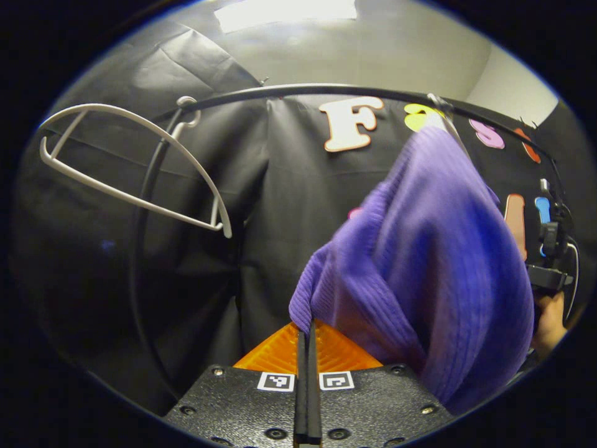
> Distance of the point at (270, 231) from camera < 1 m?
Yes.
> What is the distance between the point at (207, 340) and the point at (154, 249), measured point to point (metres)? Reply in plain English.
Approximately 0.303 m.
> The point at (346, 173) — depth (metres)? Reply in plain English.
Its depth is about 0.602 m.
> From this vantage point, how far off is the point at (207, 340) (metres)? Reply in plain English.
About 0.389 m from the camera.
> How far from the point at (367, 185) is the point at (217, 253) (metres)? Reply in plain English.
Around 0.482 m.
